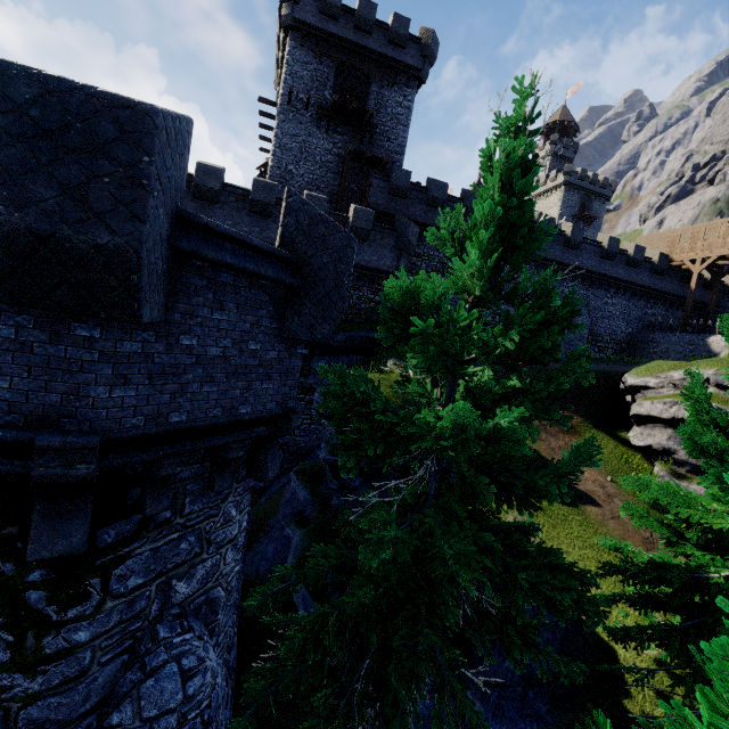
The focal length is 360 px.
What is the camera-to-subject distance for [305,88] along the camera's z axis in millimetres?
26016

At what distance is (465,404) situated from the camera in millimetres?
3975

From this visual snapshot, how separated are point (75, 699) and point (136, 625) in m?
0.88

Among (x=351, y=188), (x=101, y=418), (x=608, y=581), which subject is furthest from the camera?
(x=351, y=188)

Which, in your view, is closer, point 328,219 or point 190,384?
point 190,384

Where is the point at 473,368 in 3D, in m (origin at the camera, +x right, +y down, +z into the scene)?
(1.72, 0.06, 5.76)

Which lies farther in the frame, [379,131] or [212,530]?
[379,131]

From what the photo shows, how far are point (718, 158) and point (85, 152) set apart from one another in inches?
4689

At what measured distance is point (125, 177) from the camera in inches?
116

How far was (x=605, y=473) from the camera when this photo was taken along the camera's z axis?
15625mm

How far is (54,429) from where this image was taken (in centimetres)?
361

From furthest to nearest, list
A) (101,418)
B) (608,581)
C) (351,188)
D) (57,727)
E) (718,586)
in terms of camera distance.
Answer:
1. (351,188)
2. (608,581)
3. (718,586)
4. (57,727)
5. (101,418)

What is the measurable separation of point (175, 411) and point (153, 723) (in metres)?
4.32

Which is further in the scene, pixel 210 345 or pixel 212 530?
pixel 212 530

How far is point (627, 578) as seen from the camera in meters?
6.55

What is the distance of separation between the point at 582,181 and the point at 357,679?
260 ft

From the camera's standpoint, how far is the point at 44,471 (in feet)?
11.2

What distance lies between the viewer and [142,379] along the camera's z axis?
4059mm

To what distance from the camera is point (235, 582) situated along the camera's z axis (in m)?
7.02

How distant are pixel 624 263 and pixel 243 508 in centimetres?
3821

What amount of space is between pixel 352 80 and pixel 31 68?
3146 centimetres

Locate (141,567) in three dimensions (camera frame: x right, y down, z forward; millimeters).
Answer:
(-3081, 2813, 5043)

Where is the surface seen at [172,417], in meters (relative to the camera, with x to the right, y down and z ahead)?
(-2.35, 0.65, 4.46)
